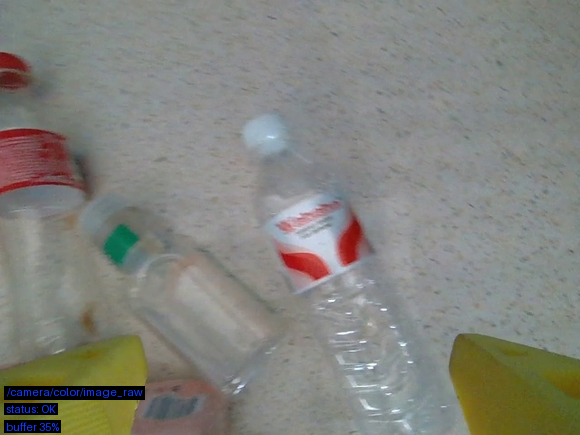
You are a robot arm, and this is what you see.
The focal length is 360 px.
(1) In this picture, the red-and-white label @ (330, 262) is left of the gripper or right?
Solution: Right
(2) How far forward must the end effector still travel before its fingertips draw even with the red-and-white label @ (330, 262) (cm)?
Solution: About 10.7 cm
